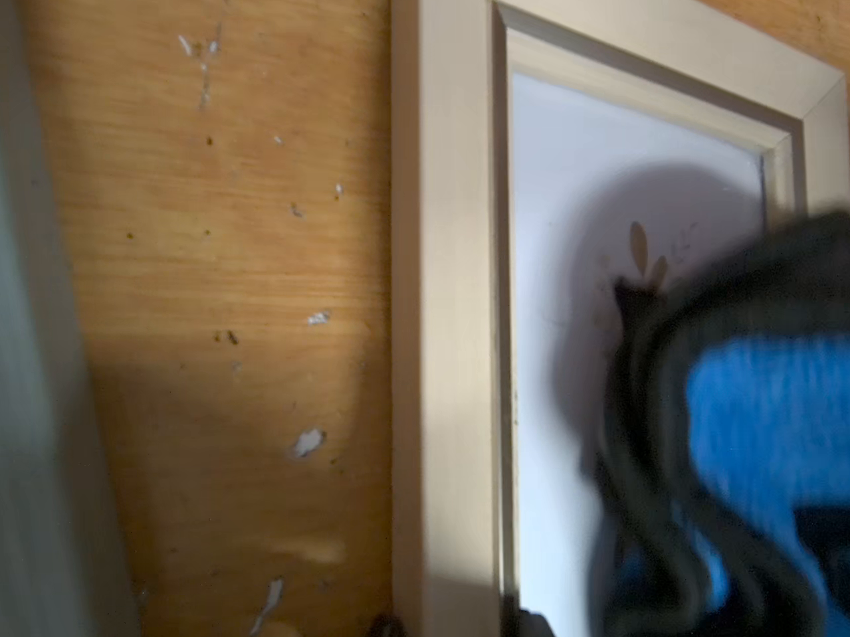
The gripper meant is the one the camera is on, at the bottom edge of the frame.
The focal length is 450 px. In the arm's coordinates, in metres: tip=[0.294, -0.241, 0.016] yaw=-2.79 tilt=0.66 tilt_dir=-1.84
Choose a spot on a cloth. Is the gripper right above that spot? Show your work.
Cloth: pixel (832, 406)
Where the gripper would land: (443, 630)
Gap right in the picture ≈ 0.072 m
Gap up in the picture ≈ 0.045 m
Picture right, in the arm's axes = (cos(yaw), sin(yaw)) = (cos(-2.79), sin(-2.79)) = (-0.939, -0.344)
Picture up, in the arm's axes = (-sin(yaw), cos(yaw)) = (0.344, -0.939)
Move = gap right × picture right + gap up × picture up = 0.072 × (-0.939, -0.344) + 0.045 × (0.344, -0.939) = (-0.052, -0.067) m
Goal = tip + move = (0.294, -0.241) + (-0.052, -0.067) = (0.242, -0.308) m
Length of the move = √((-0.052)² + (-0.067)²) = 0.085 m
Lined up (within 0.02 m)? 0.085 ≥ 0.02, so no
